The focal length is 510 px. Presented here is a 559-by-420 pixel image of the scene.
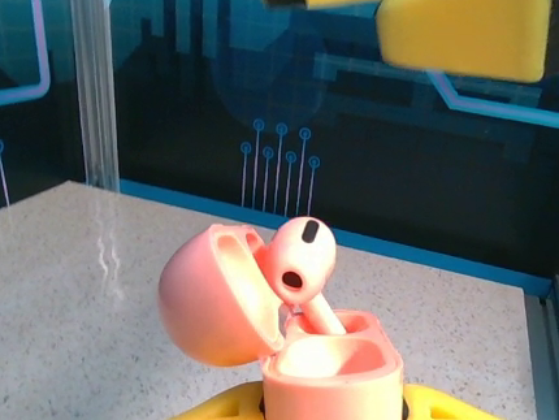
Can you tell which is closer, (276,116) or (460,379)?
(460,379)

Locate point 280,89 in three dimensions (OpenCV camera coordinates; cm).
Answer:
(0.2, -17.0, 72.8)

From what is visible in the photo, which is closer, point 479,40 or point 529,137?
point 479,40

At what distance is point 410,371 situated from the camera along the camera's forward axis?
46.7 centimetres

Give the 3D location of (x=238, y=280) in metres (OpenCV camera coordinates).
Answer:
(-0.006, 0.010, 0.071)

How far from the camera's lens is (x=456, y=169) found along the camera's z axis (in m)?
0.67

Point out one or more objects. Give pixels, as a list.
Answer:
- pink earbud (302, 262)

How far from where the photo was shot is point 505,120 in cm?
62.5

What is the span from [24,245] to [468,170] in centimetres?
57.3

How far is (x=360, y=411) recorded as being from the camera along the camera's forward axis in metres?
0.07

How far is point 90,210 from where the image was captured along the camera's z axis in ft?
2.45

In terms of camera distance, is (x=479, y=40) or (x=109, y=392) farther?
(x=109, y=392)

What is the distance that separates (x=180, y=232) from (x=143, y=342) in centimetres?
23.7

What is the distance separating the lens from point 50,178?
0.80 metres

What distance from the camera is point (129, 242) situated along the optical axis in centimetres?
66.9

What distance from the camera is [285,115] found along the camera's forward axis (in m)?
0.74

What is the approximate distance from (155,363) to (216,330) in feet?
1.39

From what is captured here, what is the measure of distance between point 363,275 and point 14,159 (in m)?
0.51
